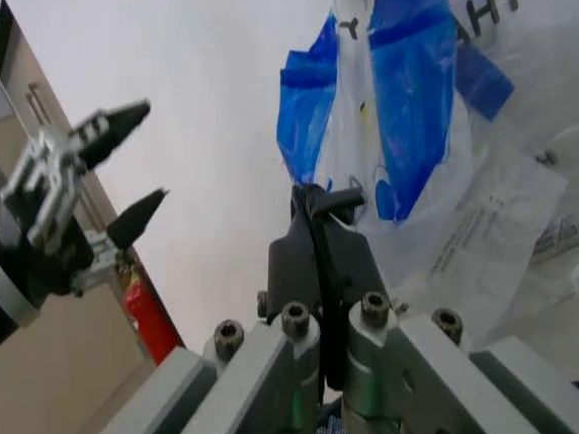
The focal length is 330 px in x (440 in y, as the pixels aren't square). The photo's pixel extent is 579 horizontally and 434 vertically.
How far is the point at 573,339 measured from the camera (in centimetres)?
44.0

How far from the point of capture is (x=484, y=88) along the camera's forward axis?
362 millimetres

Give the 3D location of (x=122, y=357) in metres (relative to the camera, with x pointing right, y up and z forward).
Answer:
(-1.054, -0.668, 2.013)

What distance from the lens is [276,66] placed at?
515 millimetres

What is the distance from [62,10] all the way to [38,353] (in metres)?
1.562

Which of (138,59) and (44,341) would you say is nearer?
(138,59)

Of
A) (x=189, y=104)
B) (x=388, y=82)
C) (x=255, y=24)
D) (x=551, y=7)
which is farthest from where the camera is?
(x=189, y=104)

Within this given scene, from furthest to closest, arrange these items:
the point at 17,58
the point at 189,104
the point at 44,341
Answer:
the point at 17,58
the point at 44,341
the point at 189,104

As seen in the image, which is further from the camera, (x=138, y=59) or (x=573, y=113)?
(x=138, y=59)

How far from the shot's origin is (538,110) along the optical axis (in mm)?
354

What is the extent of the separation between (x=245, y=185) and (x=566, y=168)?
0.464 metres

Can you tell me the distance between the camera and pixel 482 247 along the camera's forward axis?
15.11 inches

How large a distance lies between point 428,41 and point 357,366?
18.7cm

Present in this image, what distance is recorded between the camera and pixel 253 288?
703 mm

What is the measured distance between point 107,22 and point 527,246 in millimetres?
765

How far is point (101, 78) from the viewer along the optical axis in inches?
28.13

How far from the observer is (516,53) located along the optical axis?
13.67 inches

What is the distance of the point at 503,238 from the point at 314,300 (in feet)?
1.206

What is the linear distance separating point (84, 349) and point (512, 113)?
218.0 cm

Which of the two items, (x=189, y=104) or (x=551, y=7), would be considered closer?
(x=551, y=7)

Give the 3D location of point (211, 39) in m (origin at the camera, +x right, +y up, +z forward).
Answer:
(-0.134, 0.226, 0.555)

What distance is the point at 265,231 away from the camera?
25.06 inches

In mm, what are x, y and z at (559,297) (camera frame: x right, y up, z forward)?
(300, -68, 371)
